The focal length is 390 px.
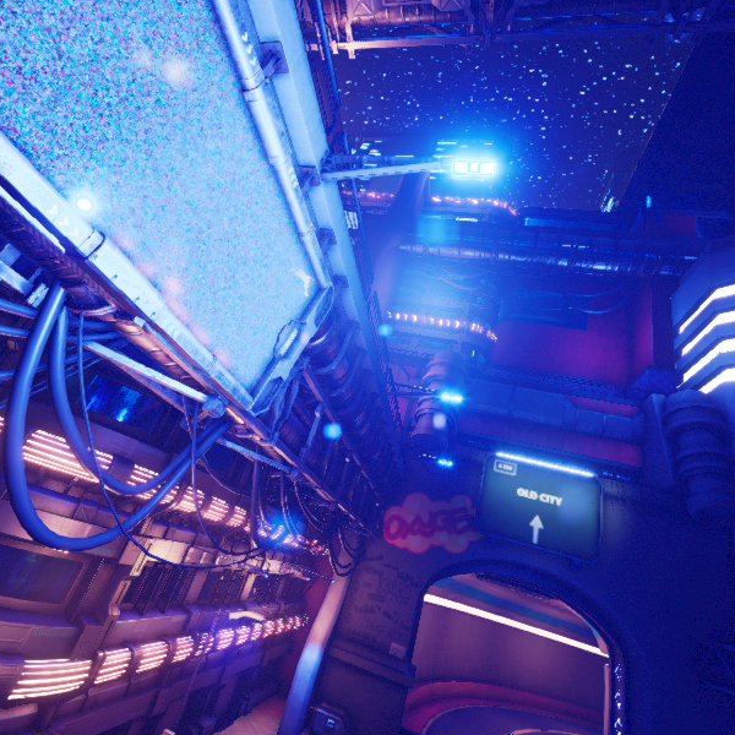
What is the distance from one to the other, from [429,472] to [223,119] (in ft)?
90.1

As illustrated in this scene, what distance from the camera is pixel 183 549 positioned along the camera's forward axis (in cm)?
1353

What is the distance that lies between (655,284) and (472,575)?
114 ft

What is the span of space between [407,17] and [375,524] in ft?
85.3

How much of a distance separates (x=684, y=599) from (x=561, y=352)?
1020 inches

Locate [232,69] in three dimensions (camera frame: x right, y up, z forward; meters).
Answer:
(-1.56, 3.44, 4.56)

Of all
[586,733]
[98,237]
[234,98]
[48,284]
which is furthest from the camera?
[586,733]

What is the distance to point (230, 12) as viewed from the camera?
4.17 meters

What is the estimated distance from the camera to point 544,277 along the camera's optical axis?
4443 cm

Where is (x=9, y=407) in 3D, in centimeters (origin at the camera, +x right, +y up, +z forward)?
(-447, -50, 483)

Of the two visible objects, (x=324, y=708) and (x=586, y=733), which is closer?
(x=324, y=708)

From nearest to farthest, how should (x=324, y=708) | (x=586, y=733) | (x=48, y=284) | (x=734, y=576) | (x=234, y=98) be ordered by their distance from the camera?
(x=234, y=98) < (x=48, y=284) < (x=324, y=708) < (x=734, y=576) < (x=586, y=733)

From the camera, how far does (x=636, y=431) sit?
29845 millimetres

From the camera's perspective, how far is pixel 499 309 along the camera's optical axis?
1967 inches

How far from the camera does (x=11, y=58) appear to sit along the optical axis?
2.88 m

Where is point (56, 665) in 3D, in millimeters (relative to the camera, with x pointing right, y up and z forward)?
(-7436, -7145, 9172)

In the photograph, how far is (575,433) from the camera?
31.0 metres

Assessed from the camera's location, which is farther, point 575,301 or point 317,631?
point 575,301

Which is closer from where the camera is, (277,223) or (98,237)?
(98,237)

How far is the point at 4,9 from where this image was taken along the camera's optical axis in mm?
2774

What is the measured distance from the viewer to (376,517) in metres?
27.1

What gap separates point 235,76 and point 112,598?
1269 cm

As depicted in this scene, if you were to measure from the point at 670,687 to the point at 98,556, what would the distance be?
29.2 metres
